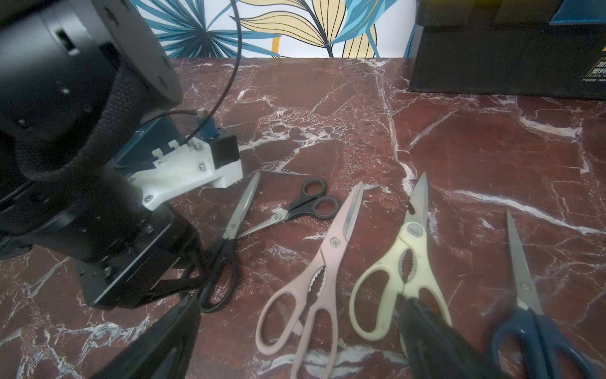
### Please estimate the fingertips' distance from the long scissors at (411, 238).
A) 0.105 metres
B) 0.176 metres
B

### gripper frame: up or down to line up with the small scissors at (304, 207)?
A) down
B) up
A

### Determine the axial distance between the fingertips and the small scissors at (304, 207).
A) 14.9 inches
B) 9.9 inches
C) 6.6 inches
C

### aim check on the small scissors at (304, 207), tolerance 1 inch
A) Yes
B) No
B

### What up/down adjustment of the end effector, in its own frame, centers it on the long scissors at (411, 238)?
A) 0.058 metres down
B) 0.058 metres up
A

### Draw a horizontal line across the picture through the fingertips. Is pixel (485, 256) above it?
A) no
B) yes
B

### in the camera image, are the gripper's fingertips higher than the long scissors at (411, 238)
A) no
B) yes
A

